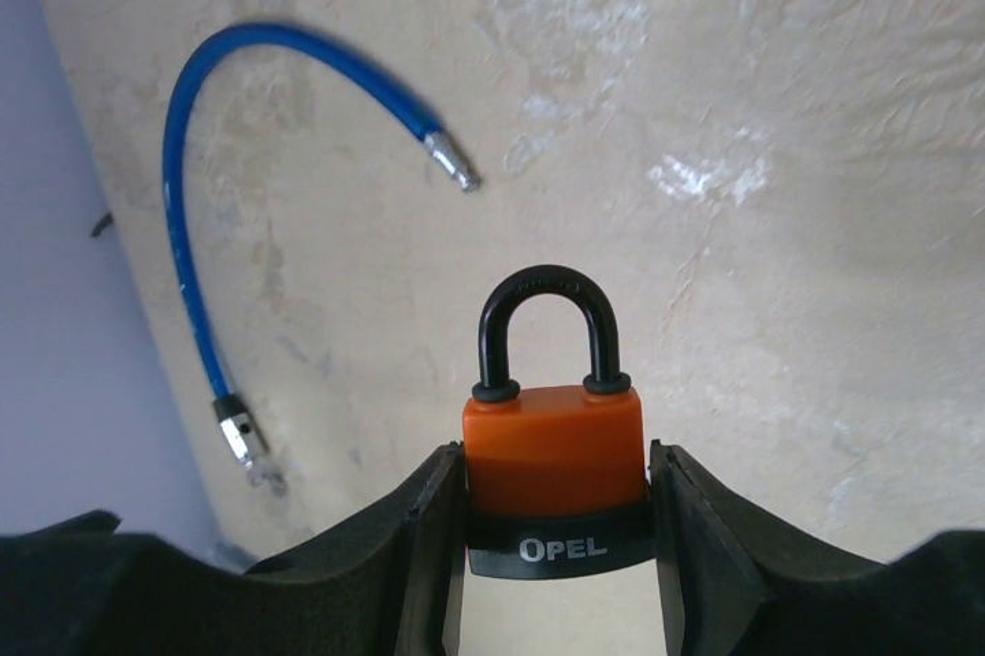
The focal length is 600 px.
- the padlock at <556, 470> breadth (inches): 1.6
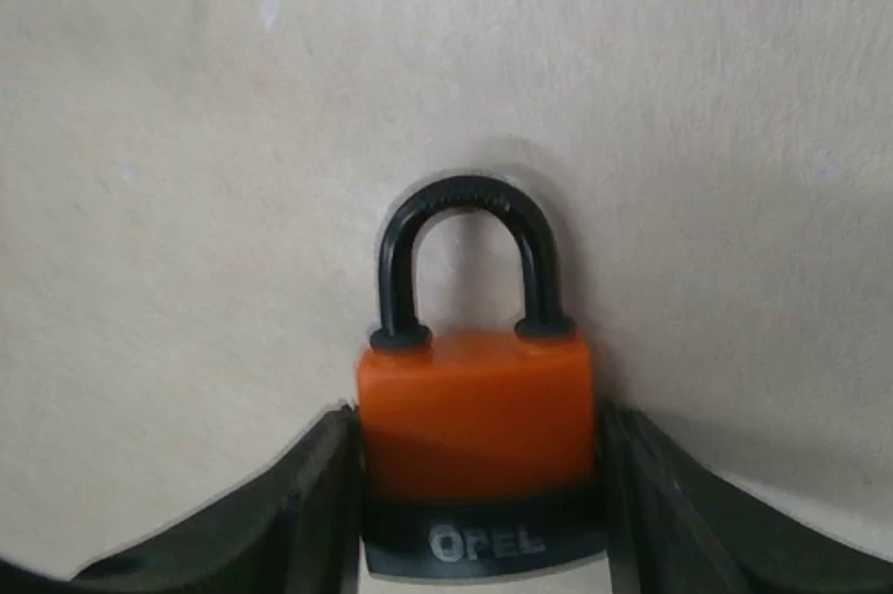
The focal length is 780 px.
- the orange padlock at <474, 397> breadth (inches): 1.6
